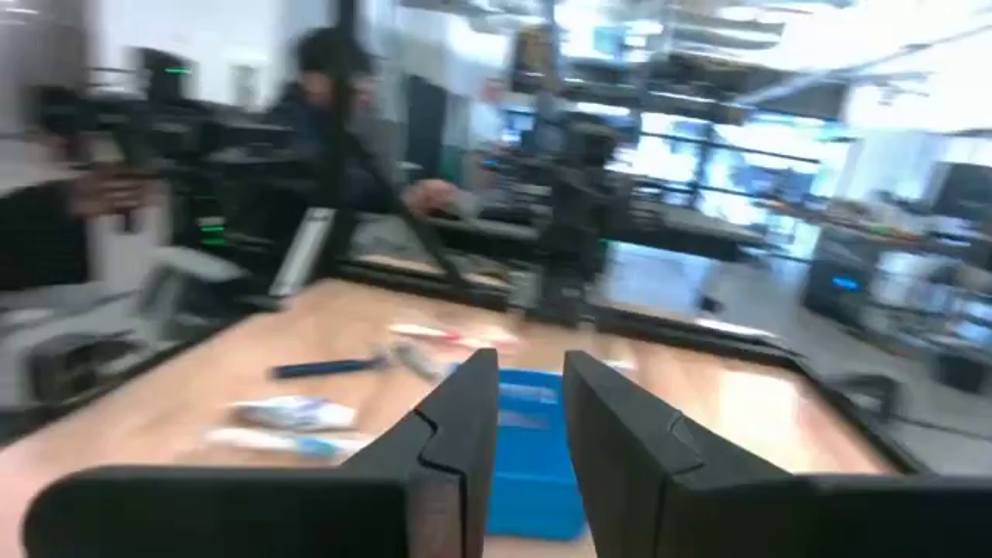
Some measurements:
How far do the arm's fingertips sit from the blue basket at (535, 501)?
1. 9.3 inches 2. 3.6 inches 3. 5.8 inches
1
